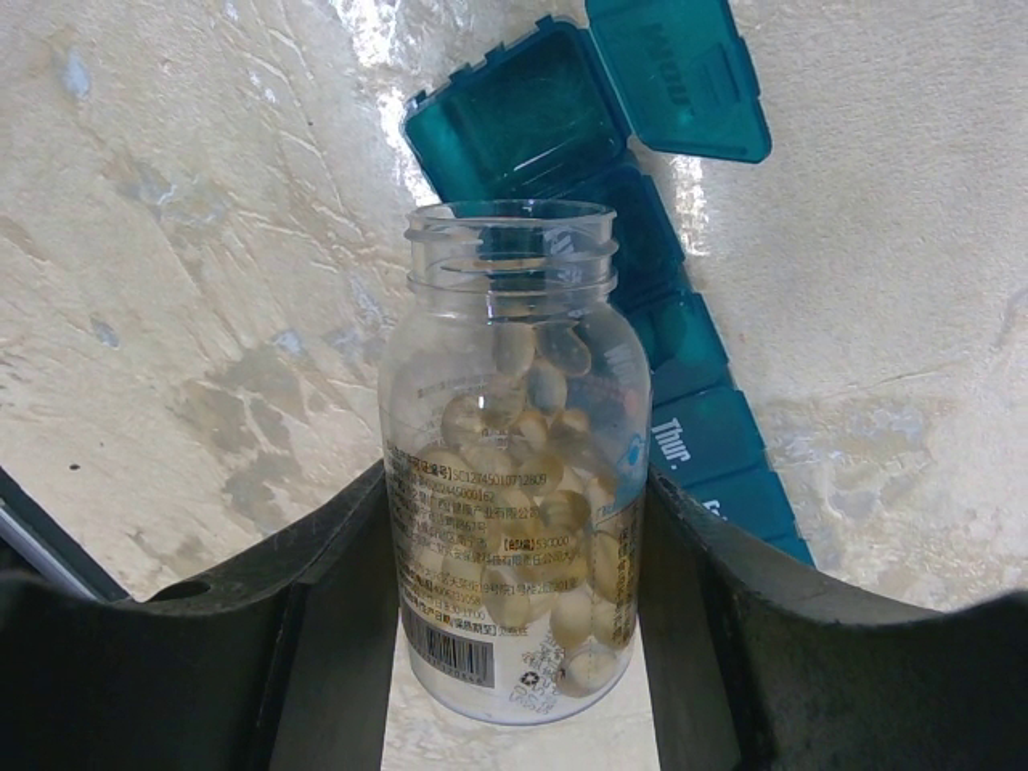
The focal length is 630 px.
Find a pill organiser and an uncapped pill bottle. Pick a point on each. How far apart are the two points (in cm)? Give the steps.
Pill organiser: pixel (707, 434), depth ~ 15.8 cm
Uncapped pill bottle: pixel (511, 482), depth ~ 10.2 cm
Offset in the image plane ~ 4.8 cm
Depth offset = 15.8 - 10.2 = 5.6 cm
Distance = sqrt(offset in the image plane**2 + depth offset**2) = sqrt(4.8**2 + 5.6**2) = 7.4 cm
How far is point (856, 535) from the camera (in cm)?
21.1
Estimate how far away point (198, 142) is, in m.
0.146
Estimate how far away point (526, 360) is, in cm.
9.9
